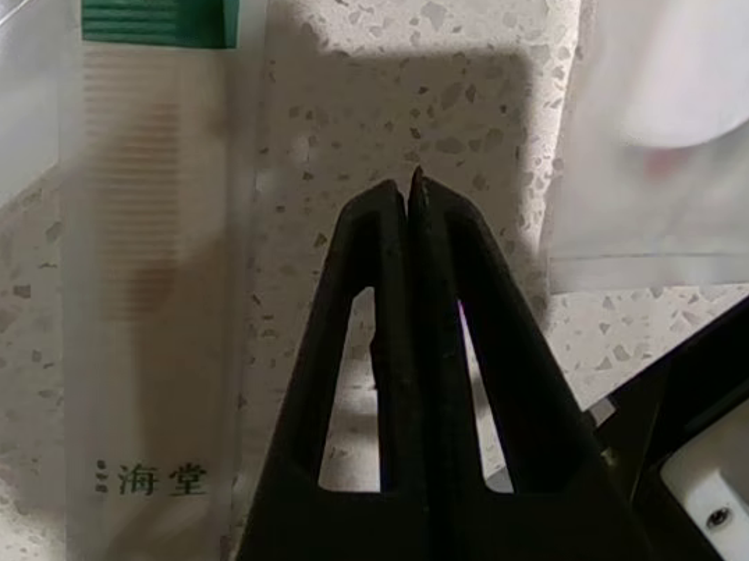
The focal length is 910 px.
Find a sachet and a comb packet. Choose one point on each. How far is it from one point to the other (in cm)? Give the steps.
Sachet: at (727, 53), depth ~ 18.0 cm
Comb packet: at (158, 162), depth ~ 17.7 cm
Difference across the image ~ 11.5 cm
Depth difference = 18.0 - 17.7 = 0.3 cm
Total distance = sqrt(difference across the image**2 + depth difference**2) = sqrt(11.5**2 + 0.3**2) = 11.5 cm
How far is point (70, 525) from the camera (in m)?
0.209
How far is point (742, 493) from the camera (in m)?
0.331
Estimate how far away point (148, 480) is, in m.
0.205
